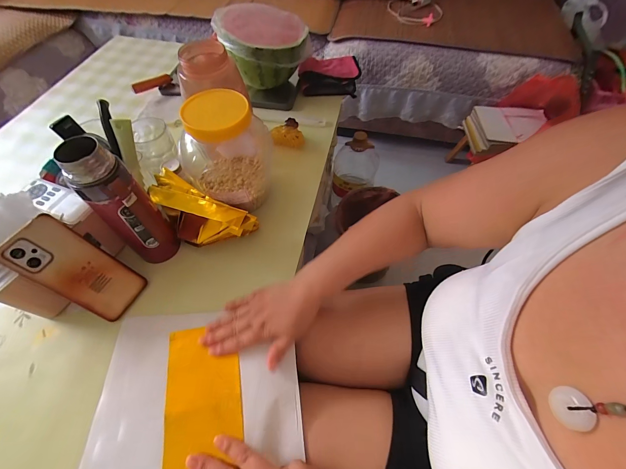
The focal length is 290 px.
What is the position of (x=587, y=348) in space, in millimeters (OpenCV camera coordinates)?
(178, 74, 185)

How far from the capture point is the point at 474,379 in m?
0.253

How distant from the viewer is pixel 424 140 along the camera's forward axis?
4.278 ft

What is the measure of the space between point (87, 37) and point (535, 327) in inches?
68.54

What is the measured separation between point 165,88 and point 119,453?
75.9cm

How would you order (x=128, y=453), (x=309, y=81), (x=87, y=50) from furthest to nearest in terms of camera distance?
(x=87, y=50) > (x=309, y=81) > (x=128, y=453)

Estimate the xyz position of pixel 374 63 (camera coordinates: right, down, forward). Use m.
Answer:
(0.222, -0.615, 1.025)

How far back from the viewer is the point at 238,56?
1.958ft

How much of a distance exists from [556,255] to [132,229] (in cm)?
47.5

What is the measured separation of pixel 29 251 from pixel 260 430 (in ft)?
1.214

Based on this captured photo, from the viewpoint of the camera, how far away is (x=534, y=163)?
244 millimetres

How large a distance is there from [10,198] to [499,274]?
0.584 metres

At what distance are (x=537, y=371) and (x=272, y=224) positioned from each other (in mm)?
429

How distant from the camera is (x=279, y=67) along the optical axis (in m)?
0.617

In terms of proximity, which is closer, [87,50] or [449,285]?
[449,285]

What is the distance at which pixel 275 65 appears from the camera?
2.008 feet

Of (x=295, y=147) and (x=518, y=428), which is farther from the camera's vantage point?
(x=295, y=147)

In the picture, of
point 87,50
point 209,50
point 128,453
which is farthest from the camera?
point 87,50

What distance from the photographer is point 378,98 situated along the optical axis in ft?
3.671

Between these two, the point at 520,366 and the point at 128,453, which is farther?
the point at 128,453

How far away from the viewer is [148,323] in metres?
0.421

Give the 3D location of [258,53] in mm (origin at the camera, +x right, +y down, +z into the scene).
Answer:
(-111, -369, 581)

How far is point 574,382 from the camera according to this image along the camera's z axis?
187mm
